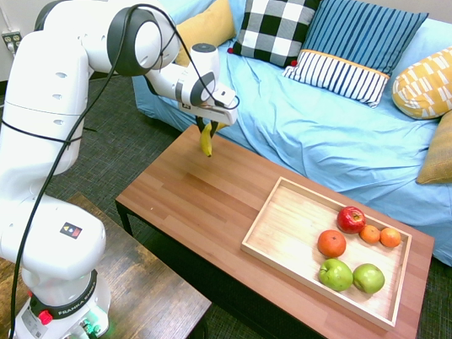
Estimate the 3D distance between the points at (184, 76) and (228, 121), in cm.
24.1
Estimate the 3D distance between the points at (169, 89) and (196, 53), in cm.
12.1
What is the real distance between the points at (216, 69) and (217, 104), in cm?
11.3
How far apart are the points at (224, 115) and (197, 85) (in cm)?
20.7
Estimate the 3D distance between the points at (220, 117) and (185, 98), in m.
0.200
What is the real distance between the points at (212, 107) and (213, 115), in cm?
2.8
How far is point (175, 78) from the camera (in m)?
0.903
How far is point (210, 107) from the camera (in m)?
1.067
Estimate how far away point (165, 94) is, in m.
0.932
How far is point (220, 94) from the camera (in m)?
1.012
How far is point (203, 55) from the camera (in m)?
0.904
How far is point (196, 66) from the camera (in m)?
0.901
